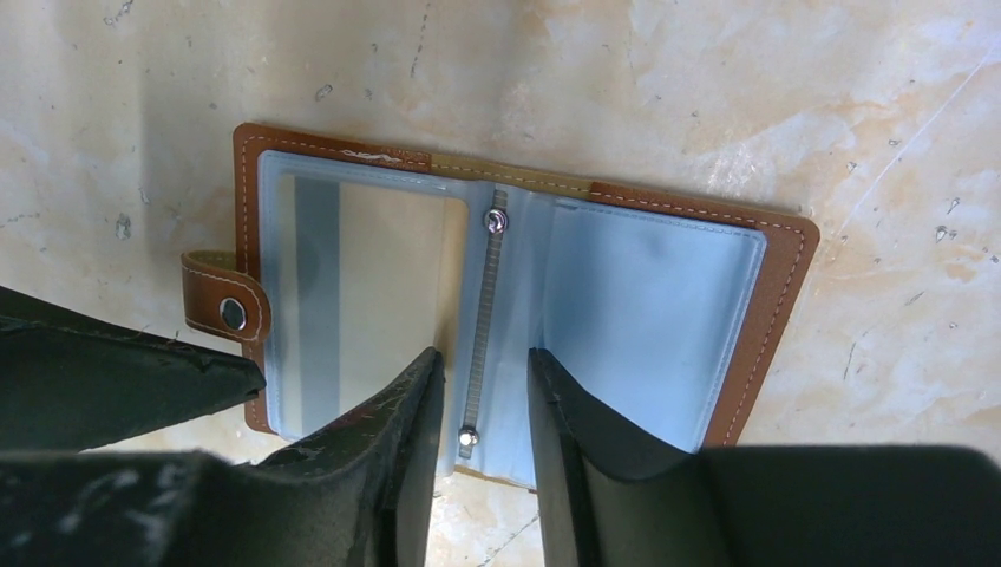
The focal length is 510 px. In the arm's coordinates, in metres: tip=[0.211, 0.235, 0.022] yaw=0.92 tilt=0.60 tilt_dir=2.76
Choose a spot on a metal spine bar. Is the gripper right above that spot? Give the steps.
Metal spine bar: at (482, 319)
Going straight down, the gripper lands at: (492, 347)
Offset right in the image ~ -0.003 m
Offset up in the image ~ 0.009 m
Image right, in the arm's axes = (cos(yaw), sin(yaw)) = (cos(0.92), sin(0.92)) = (0.606, 0.796)
Image up, in the arm's axes = (-sin(yaw), cos(yaw)) = (-0.796, 0.606)
Move = offset right * image right + offset up * image up = -0.003 * (0.606, 0.796) + 0.009 * (-0.796, 0.606) = (-0.009, 0.003) m
Goal = tip + move = (0.211, 0.235) + (-0.009, 0.003) = (0.202, 0.238) m
Length of the move = sqrt((-0.009)**2 + 0.003**2) = 0.009 m
Lined up (within 0.02 m)? 0.009 < 0.02, so yes
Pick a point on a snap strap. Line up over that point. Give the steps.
Snap strap: at (226, 310)
Going straight down, the gripper lands at: (492, 347)
Offset right in the image ~ -0.075 m
Offset up in the image ~ 0.013 m
Image right, in the arm's axes = (cos(yaw), sin(yaw)) = (cos(0.92), sin(0.92)) = (0.606, 0.796)
Image up, in the arm's axes = (-sin(yaw), cos(yaw)) = (-0.796, 0.606)
Move = offset right * image right + offset up * image up = -0.075 * (0.606, 0.796) + 0.013 * (-0.796, 0.606) = (-0.056, -0.052) m
Goal = tip + move = (0.211, 0.235) + (-0.056, -0.052) = (0.155, 0.183) m
Length of the move = sqrt((-0.056)**2 + (-0.052)**2) = 0.076 m
Lined up before moving (within 0.02 m)? 0.076 >= 0.02, so no
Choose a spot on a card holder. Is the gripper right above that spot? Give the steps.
Card holder: at (649, 307)
Going straight down, the gripper lands at: (492, 347)
Offset right in the image ~ 0.046 m
Offset up in the image ~ 0.016 m
Image right, in the arm's axes = (cos(yaw), sin(yaw)) = (cos(0.92), sin(0.92)) = (0.606, 0.796)
Image up, in the arm's axes = (-sin(yaw), cos(yaw)) = (-0.796, 0.606)
Move = offset right * image right + offset up * image up = 0.046 * (0.606, 0.796) + 0.016 * (-0.796, 0.606) = (0.015, 0.046) m
Goal = tip + move = (0.211, 0.235) + (0.015, 0.046) = (0.226, 0.281) m
Length of the move = sqrt(0.015**2 + 0.046**2) = 0.048 m
Lined up (within 0.02 m)? 0.048 >= 0.02, so no
